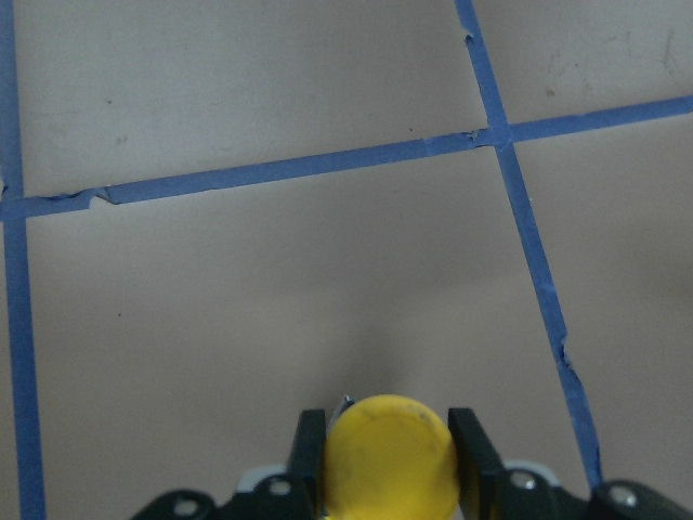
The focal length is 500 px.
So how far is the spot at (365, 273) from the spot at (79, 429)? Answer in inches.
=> It comes to 5.6 in.
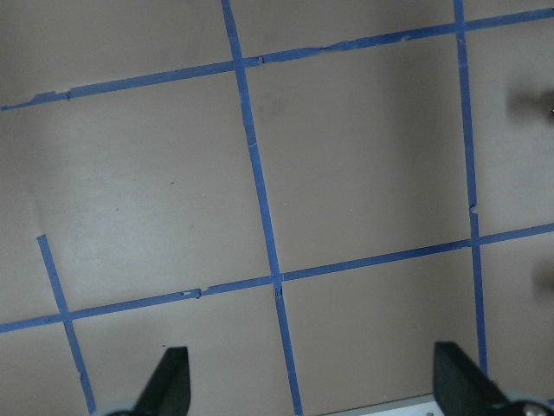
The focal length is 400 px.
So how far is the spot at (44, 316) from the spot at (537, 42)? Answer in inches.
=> It comes to 24.8 in.
